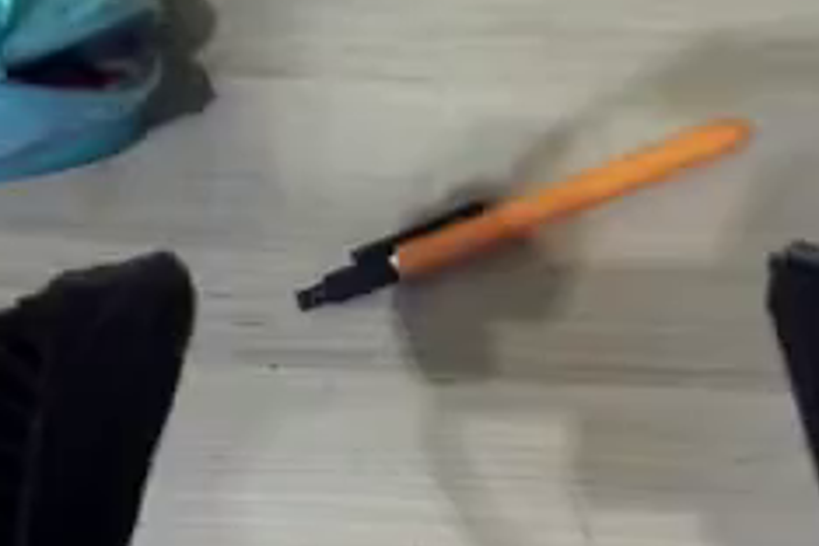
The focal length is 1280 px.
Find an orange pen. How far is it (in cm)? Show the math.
Pixel: (481, 225)
Endpoints: (297, 299), (739, 122)
Size in the image = sqrt((739 - 297)^2 + (299 - 122)^2) = 476 px
Physical size ≈ 14.5 cm
Depth = focal length * physical size / size in the image = 1280 * 14.5 / 476 = 39.0 cm
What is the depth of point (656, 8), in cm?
39.0
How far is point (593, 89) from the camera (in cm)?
39.2
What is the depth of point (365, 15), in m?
0.399
